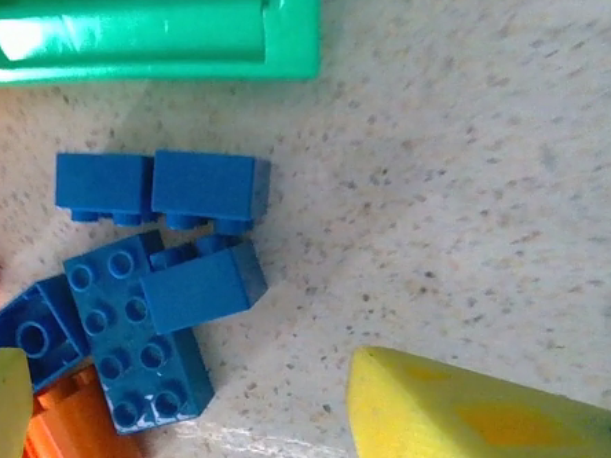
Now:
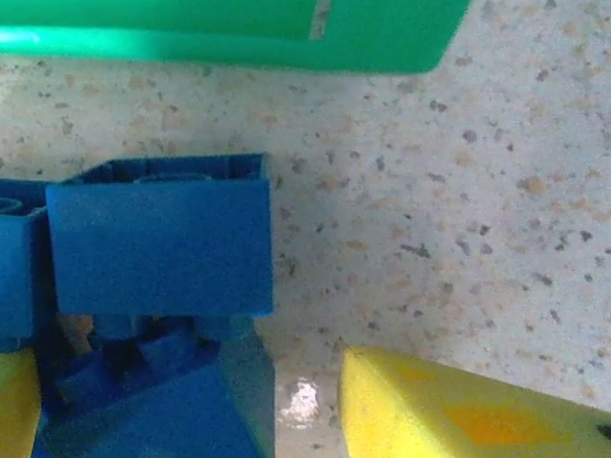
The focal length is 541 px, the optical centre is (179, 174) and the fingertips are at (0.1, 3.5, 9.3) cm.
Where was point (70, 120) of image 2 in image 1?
[162, 122]
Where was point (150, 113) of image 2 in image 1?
[203, 116]
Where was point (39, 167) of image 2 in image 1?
[144, 147]
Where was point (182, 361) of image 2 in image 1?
[214, 247]
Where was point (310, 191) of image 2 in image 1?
[288, 155]
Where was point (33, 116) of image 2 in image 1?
[142, 120]
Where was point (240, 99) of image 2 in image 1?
[249, 105]
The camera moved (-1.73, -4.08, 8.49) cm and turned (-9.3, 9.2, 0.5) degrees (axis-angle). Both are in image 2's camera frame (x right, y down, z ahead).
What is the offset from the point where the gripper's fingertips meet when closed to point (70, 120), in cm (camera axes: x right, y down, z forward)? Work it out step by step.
In image 1: (162, 122)
Lens distortion: small
Corrected for the turn = (162, 122) rotated by (9.3, -9.2, -0.5) degrees = (71, 30)
Parallax in y = 30 - 120 = -90 px
Pixels from centre = 30 - 174 = -144 px
Depth = (focal length * move down - pixels from centre * move ahead) / parallax = (541 * (-4.08) - (-144) * 8.49) / (-90) = (-2207.28 - (-1222.56)) / (-90) = -984.72 / (-90) = 10.9 cm
Right of the camera = (x - centre x) * depth / focal length = (70 - 179) * 10.9 / 541 = -2.2 cm
Down from the camera = (y - centre y) * depth / focal length = (120 - 174) * 10.9 / 541 = -1.1 cm
From the fingertips = (right, down, depth) - fingertips = (-2.2, -1.1, 10.9) - (0.1, 3.5, 9.3) = (-2.3, -4.6, 1.6) cm
Would the fingertips close on that exact spot? no
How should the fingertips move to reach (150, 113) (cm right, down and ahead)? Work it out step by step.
In image 1: (203, 116)
Lens distortion: small
Corrected for the turn = (203, 116) rotated by (9.3, -9.2, -0.5) degrees = (114, 24)
Parallax in y = 24 - 113 = -89 px
Pixels from centre = 24 - 174 = -150 px
Depth = (focal length * move down - pixels from centre * move ahead) / parallax = (541 * (-4.08) - (-150) * 8.49) / (-89) = (-2207.28 - (-1273.5)) / (-89) = -933.78 / (-89) = 10.5 cm
Right of the camera = (x - centre x) * depth / focal length = (150 - 179) * 10.5 / 541 = -0.6 cm
Down from the camera = (y - centre y) * depth / focal length = (113 - 174) * 10.5 / 541 = -1.2 cm
From the fingertips = (right, down, depth) - fingertips = (-0.6, -1.2, 10.5) - (0.1, 3.5, 9.3) = (-0.7, -4.7, 1.2) cm
Would the fingertips close on that exact spot? no
